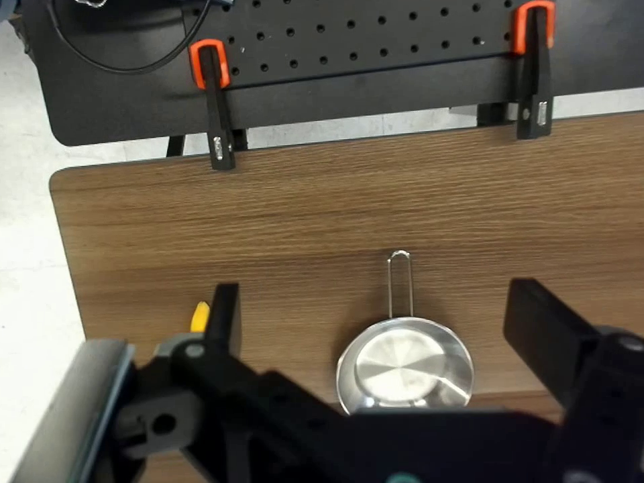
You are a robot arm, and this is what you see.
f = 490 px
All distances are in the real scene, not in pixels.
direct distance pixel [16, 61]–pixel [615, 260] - 120 cm
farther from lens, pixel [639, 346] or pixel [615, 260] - pixel [615, 260]
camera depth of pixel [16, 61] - 107 cm
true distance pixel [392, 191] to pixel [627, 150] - 21 cm
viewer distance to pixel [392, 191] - 46 cm
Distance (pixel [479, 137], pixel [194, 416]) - 41 cm
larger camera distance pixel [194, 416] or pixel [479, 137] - pixel [479, 137]
